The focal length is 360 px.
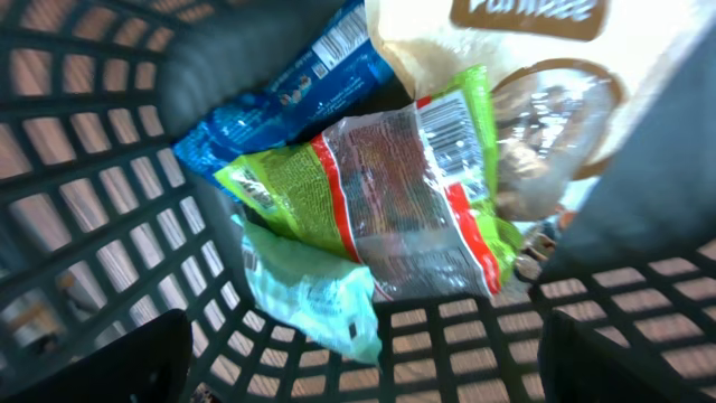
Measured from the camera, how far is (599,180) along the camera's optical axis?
0.244 metres

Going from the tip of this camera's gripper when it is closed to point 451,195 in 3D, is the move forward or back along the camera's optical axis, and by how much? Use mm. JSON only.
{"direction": "forward", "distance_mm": 74}

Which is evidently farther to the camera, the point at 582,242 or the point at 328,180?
the point at 582,242

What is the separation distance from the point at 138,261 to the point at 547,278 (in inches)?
10.18

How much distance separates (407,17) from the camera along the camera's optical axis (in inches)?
6.98

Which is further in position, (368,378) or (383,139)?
(368,378)

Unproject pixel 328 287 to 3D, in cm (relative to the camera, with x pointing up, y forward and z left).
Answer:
(-4.6, 20.0, 1.7)

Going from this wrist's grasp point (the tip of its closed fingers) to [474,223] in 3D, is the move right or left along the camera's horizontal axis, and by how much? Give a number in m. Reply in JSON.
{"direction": "right", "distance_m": 0.056}

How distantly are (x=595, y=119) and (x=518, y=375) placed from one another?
0.465ft

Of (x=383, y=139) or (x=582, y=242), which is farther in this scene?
(x=582, y=242)

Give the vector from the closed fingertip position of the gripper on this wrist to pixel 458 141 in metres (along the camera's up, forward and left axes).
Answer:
(0.060, 0.063, -0.044)

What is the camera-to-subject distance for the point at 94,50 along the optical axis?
182 millimetres

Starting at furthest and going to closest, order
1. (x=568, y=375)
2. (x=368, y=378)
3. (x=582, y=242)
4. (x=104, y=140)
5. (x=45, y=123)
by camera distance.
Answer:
(x=582, y=242) → (x=368, y=378) → (x=104, y=140) → (x=45, y=123) → (x=568, y=375)

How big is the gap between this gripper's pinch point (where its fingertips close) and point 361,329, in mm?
124

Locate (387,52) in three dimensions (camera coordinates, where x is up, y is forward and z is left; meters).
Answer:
(0.079, 0.190, -0.015)

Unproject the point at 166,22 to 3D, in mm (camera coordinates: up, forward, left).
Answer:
(104, 207, 111)

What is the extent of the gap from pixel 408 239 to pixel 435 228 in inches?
0.71

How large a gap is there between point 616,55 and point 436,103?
0.086m

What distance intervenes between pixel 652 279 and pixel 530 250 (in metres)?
0.075

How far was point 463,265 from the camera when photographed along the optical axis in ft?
0.630

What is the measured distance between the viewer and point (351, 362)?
240 millimetres

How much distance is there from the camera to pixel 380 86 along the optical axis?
0.695ft

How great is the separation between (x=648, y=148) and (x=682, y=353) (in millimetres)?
126

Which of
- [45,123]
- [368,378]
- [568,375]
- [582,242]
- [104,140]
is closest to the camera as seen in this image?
[568,375]

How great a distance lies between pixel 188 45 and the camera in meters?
0.232

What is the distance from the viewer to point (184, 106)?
245 millimetres

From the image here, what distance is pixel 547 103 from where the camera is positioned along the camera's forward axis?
17.6 centimetres
